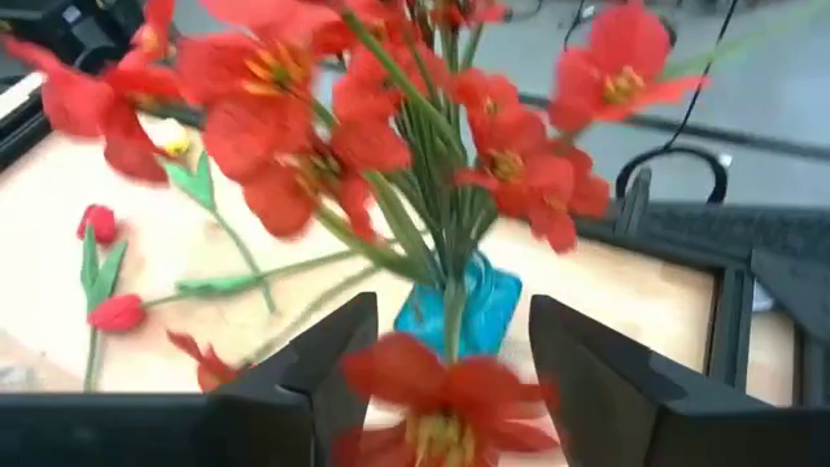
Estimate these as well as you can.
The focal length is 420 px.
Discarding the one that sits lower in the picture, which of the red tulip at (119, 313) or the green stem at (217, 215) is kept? The green stem
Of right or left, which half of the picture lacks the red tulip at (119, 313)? Right
